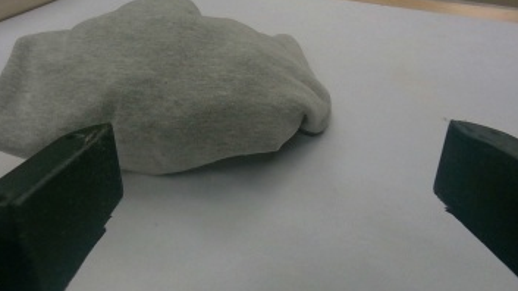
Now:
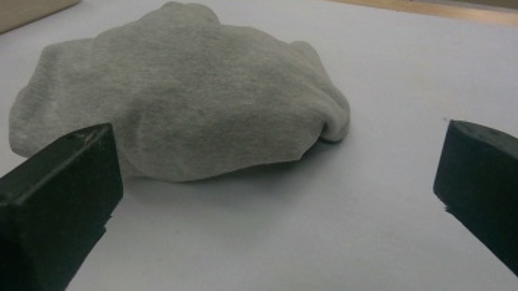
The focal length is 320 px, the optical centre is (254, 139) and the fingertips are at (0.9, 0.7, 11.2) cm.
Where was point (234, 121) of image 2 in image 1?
[210, 111]
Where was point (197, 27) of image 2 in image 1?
[173, 17]
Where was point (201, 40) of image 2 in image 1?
[177, 31]
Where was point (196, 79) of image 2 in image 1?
[172, 70]
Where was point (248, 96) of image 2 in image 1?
[225, 86]
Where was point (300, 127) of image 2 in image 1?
[277, 117]
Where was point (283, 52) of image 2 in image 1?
[263, 43]
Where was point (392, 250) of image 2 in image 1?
[371, 240]
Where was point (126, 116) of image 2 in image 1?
[101, 107]
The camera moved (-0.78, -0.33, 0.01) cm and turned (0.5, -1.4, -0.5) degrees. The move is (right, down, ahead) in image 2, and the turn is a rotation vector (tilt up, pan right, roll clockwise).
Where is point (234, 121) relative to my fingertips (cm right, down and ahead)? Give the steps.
In image 1: (210, 111)
Lens distortion: small
With the camera's turn undone = (210, 111) rotated by (-0.5, 1.4, 0.5) degrees = (218, 114)
Parallax in x = 218 - 234 = -16 px
Pixels from centre = 218 - 254 = -36 px
Depth = (focal length * move right - pixels from centre * move ahead) / parallax = (320 * (-0.78) - (-36) * 0.01) / (-16) = (-249.6 - (-0.36)) / (-16) = -249.24 / (-16) = 15.6 cm
Right of the camera = (x - centre x) * depth / focal length = (234 - 254) * 15.6 / 320 = -1.0 cm
Down from the camera = (y - centre y) * depth / focal length = (121 - 139) * 15.6 / 320 = -0.9 cm
From the fingertips = (right, down, depth) - fingertips = (-1.0, -0.9, 15.6) - (0.9, 0.7, 11.2) = (-1.9, -1.6, 4.4) cm
Between the fingers? no
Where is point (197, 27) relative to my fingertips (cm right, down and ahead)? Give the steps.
In image 1: (173, 17)
Lens distortion: small
With the camera's turn undone = (173, 17) rotated by (-0.5, 1.4, 0.5) degrees = (183, 20)
Parallax in x = 183 - 197 = -14 px
Pixels from centre = 183 - 254 = -71 px
Depth = (focal length * move right - pixels from centre * move ahead) / parallax = (320 * (-0.78) - (-71) * 0.01) / (-14) = (-249.6 - (-0.71)) / (-14) = -248.89 / (-14) = 17.8 cm
Right of the camera = (x - centre x) * depth / focal length = (197 - 254) * 17.8 / 320 = -3.2 cm
Down from the camera = (y - centre y) * depth / focal length = (27 - 139) * 17.8 / 320 = -6.2 cm
From the fingertips = (right, down, depth) - fingertips = (-3.2, -6.2, 17.8) - (0.9, 0.7, 11.2) = (-4.1, -6.9, 6.6) cm
Between the fingers? no
